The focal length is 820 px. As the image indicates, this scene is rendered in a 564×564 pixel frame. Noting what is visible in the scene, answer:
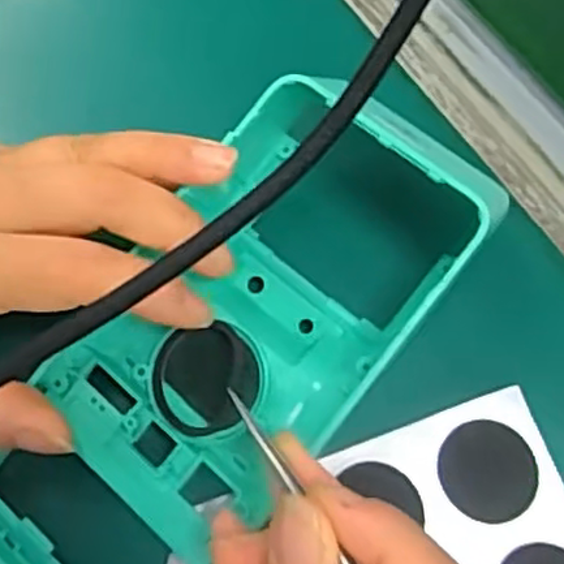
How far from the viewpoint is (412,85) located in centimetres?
32.1

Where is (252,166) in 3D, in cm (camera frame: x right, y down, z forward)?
(-1.1, -4.2, 28.6)

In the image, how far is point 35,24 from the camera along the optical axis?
402 mm

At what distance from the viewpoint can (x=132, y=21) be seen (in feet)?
1.270

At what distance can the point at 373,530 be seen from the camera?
0.193 metres

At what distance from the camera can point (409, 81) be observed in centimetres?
32.1

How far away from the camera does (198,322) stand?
0.249 m

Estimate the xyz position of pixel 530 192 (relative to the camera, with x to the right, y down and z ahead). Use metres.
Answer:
(0.091, -0.035, 0.306)

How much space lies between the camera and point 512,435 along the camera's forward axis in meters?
0.269

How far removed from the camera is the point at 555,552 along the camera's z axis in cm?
26.1

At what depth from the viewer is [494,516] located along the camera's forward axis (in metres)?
0.265

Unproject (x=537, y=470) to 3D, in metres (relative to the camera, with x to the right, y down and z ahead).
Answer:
(0.077, 0.056, 0.267)
